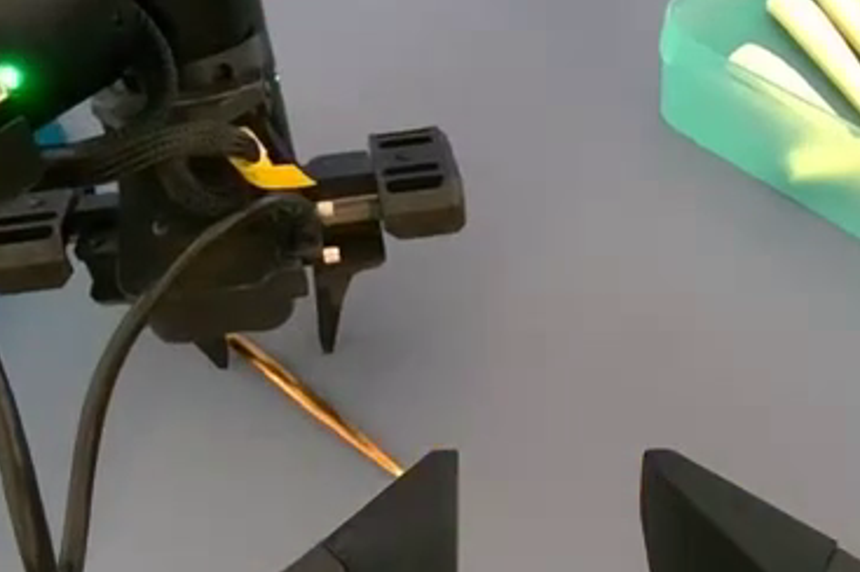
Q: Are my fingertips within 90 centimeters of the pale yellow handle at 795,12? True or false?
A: True.
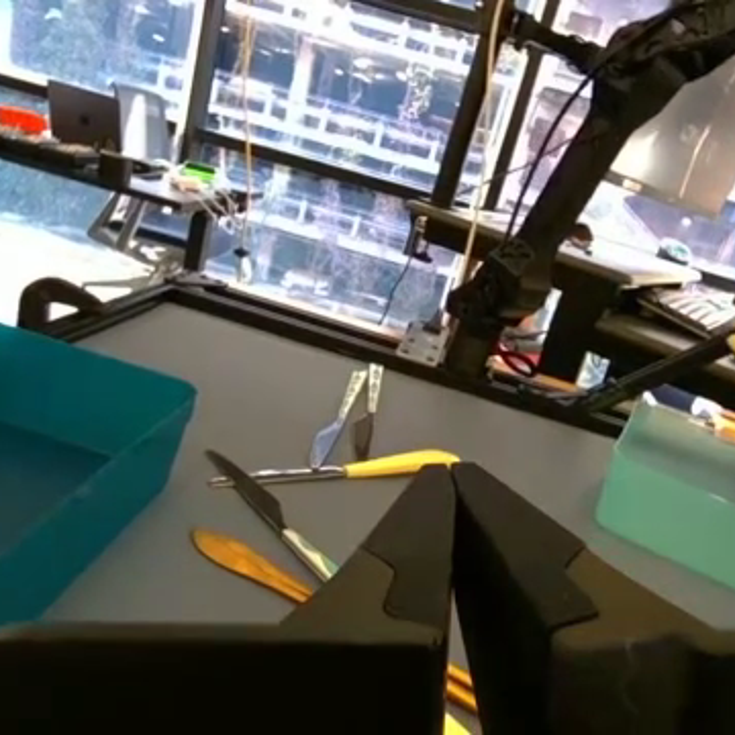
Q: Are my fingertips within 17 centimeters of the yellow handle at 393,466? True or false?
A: False.
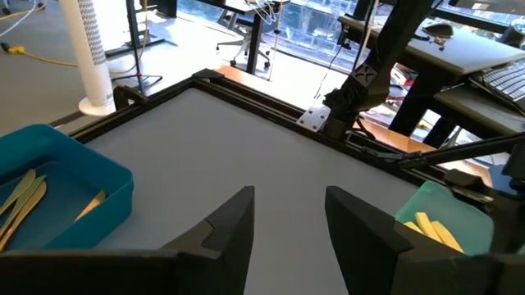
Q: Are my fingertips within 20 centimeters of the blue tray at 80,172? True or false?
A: False.
